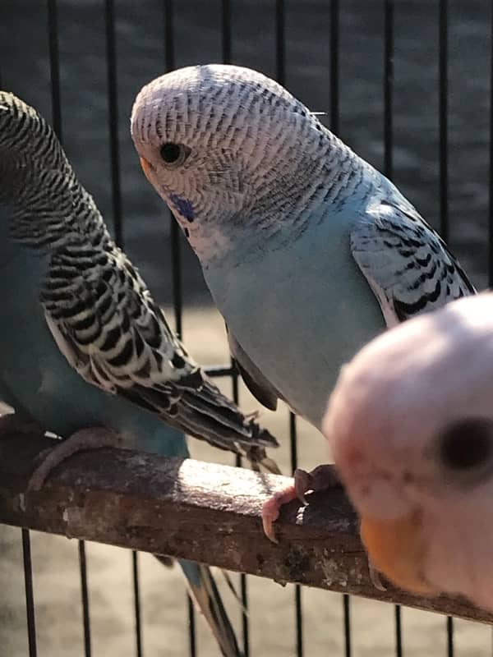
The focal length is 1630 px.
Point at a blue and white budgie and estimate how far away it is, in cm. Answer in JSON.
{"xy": [286, 232], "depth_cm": 35.7}
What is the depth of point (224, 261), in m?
0.364
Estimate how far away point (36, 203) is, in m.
0.404
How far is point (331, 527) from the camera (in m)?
0.336
